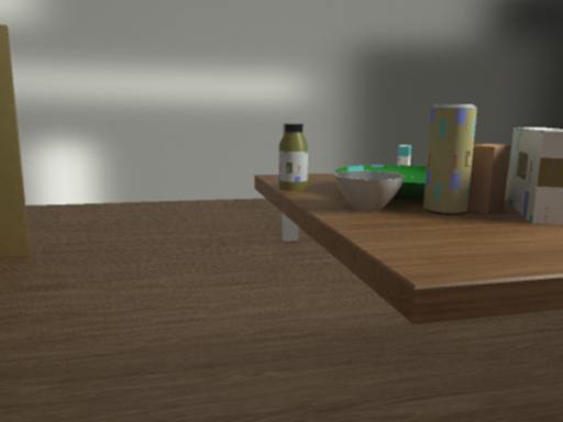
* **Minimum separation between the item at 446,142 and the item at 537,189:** 2.6 inches
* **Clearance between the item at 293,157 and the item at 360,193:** 4.7 inches
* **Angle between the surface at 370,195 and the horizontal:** 58 deg
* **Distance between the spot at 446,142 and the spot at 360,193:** 4.7 inches
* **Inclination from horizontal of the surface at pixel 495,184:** 89 deg
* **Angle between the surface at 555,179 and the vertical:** 0 deg
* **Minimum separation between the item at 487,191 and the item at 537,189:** 0.5 inches
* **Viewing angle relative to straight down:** 78 deg
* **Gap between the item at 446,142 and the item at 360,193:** 1.1 inches
